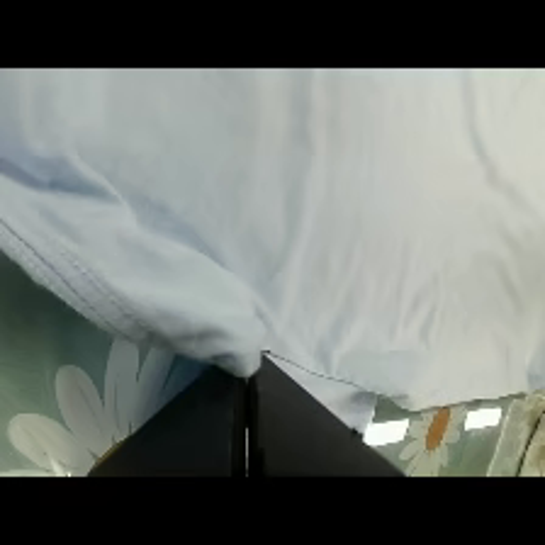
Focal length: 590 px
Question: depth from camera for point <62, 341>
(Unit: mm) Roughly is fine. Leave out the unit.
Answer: 187

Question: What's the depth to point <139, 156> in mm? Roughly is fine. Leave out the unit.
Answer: 193

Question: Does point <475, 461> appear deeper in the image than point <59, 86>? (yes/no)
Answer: Yes.

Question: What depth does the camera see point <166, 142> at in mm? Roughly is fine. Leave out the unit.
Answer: 199

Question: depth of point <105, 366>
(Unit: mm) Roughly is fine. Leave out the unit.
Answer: 203

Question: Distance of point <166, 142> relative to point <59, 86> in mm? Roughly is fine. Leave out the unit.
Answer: 43

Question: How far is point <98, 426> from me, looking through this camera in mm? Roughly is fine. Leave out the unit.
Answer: 207

